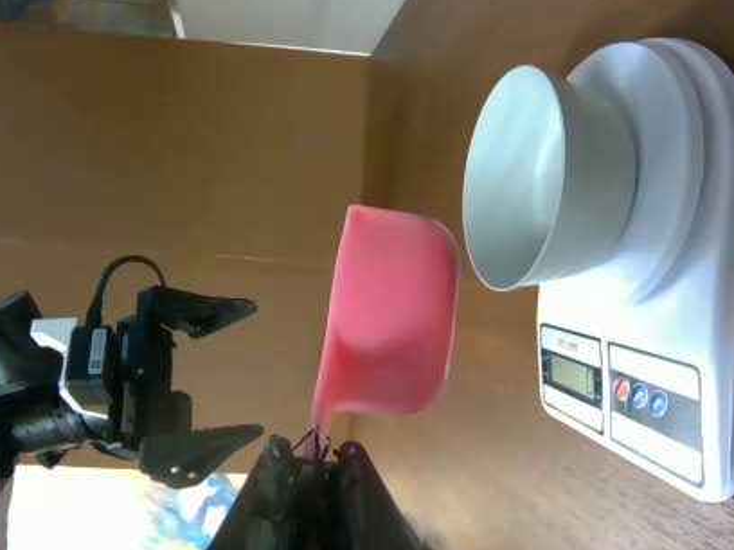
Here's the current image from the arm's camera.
the bowl at (537, 177) z-depth: 0.371 m.
the scoop at (384, 315) z-depth: 0.109 m.
pixel (598, 13) z-depth: 0.394 m.
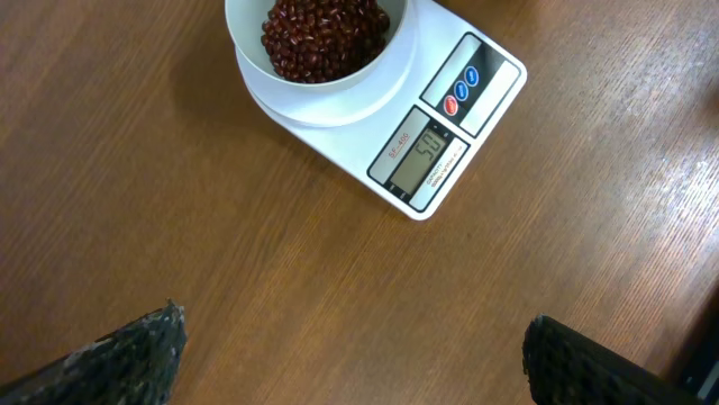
the white digital scale at (451, 124) z-depth: 0.290 m.
pixel (253, 57) z-depth: 0.251 m.
pixel (89, 54) z-depth: 0.341 m.
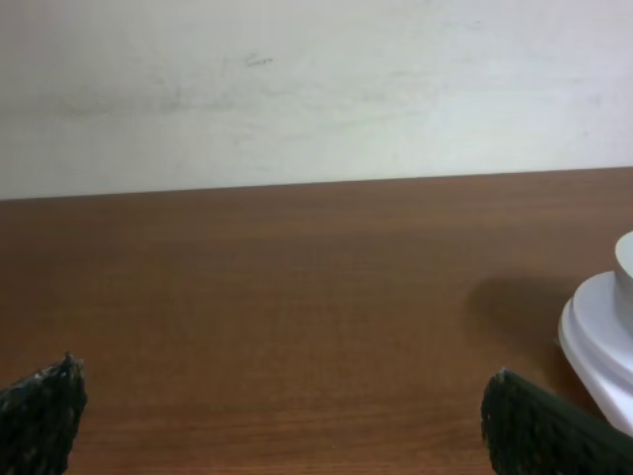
the wall at (290, 79) z-depth: 0.557 m.
pixel (446, 319) z-depth: 0.367 m.
pixel (273, 420) z-depth: 0.283 m.
